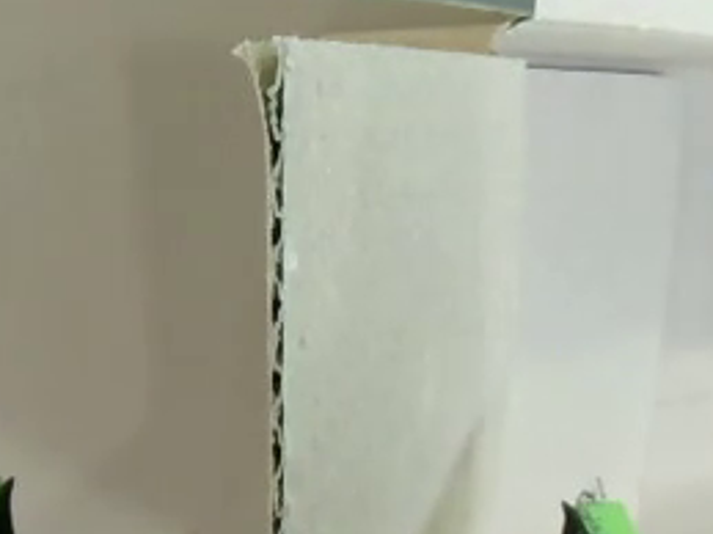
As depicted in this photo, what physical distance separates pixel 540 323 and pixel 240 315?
10.3cm

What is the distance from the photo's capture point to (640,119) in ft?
1.082

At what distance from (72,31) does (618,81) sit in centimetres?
17.6

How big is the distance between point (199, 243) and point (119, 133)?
0.039 metres

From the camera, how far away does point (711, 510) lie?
0.392 meters

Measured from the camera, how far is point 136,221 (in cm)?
27.4

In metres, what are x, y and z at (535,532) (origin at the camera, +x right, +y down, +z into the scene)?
(0.066, 0.095, 0.348)

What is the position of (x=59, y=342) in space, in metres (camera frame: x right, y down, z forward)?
(-0.083, 0.021, 0.271)

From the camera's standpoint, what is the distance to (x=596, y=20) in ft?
0.612

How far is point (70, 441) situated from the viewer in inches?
10.92

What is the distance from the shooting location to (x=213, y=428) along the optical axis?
0.968 ft

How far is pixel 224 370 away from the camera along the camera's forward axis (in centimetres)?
29.3

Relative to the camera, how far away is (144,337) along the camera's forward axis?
0.281 m

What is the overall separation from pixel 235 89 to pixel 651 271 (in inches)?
6.43

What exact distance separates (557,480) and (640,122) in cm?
12.8

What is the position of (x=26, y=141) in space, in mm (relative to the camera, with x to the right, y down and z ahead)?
(-88, -34, 257)

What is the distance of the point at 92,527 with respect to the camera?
285 millimetres

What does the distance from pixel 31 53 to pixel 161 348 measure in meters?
0.092
